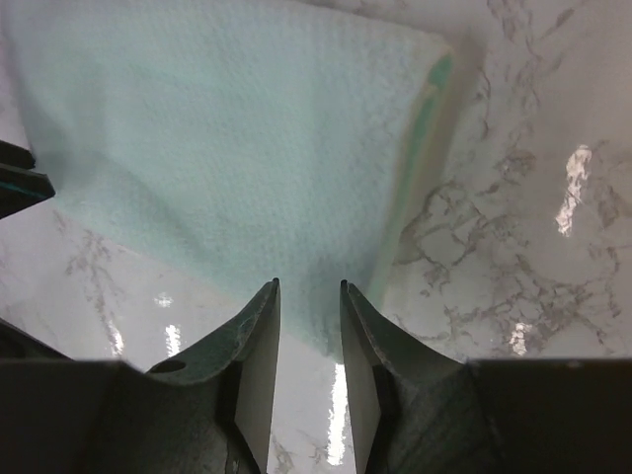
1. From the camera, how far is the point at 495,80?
5.2 in.
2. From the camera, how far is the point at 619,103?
4.7 in.
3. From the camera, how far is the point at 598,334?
5.5 in.
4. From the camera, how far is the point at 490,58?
5.1 in.
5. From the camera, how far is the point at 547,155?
5.2 in.
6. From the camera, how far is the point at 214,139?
7.5 in.
